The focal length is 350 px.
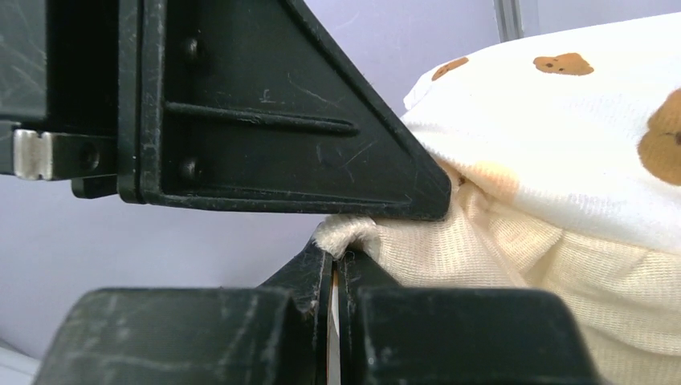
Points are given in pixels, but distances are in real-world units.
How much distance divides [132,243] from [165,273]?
78 millimetres

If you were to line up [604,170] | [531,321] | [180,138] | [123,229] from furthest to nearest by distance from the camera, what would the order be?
1. [123,229]
2. [604,170]
3. [180,138]
4. [531,321]

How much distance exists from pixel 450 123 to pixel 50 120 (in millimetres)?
110

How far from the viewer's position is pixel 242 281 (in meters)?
0.659

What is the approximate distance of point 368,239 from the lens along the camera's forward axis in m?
0.107

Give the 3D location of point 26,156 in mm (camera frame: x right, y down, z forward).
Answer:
(-59, -7, 64)

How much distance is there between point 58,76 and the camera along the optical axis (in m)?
0.069

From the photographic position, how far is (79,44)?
0.240 ft

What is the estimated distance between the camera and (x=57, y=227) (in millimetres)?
496

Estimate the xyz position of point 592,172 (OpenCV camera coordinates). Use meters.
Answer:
(0.078, -0.007, 0.107)

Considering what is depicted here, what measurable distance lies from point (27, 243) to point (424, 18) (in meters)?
0.717

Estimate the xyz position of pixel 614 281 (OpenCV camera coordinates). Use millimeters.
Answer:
(84, 27, 106)

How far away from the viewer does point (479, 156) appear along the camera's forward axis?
0.379ft

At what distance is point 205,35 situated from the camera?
0.292 ft

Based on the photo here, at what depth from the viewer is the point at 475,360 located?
31mm

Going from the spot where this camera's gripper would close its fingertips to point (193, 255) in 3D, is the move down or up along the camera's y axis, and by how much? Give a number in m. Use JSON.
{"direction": "down", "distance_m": 0.090}

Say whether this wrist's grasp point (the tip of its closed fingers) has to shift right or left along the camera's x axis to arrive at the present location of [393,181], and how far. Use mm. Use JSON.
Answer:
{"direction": "right", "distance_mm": 18}

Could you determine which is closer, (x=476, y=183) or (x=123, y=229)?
(x=476, y=183)

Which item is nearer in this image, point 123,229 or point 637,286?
point 637,286

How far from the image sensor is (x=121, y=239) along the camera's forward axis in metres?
0.540

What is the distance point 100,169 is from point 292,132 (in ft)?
0.152

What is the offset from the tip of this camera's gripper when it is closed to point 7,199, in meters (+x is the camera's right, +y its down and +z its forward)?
(-0.443, -0.009, 0.309)

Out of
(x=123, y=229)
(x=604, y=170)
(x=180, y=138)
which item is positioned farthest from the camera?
(x=123, y=229)

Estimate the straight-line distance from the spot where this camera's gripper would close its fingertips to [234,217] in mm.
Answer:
493

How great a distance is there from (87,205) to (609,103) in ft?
1.981
